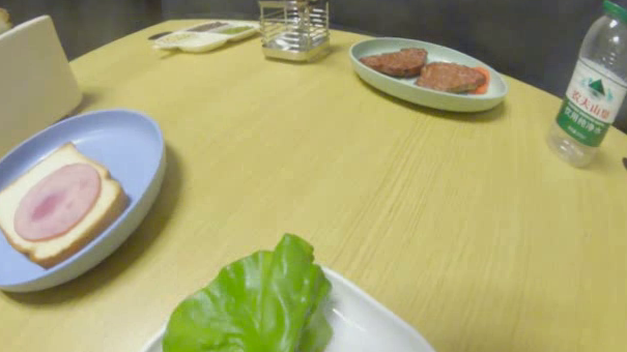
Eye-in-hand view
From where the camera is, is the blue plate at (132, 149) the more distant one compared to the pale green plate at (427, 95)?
No.
